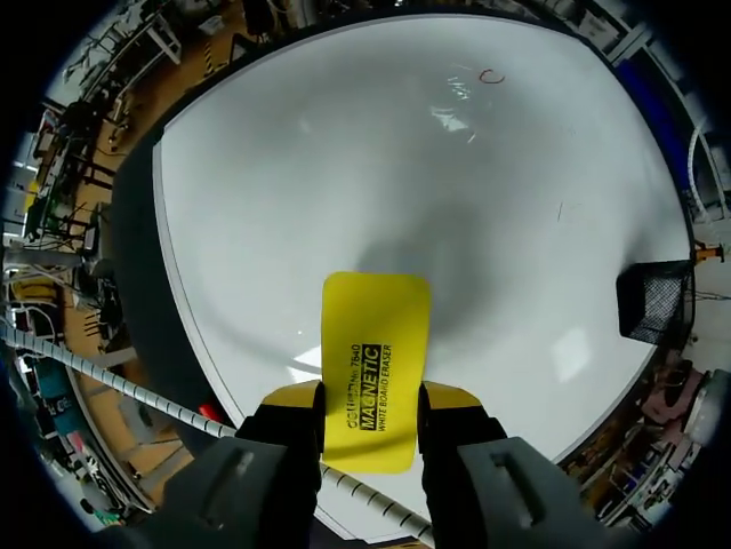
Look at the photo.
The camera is 16 centimeters above the work surface.
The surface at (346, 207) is 0 centimeters above the work surface.
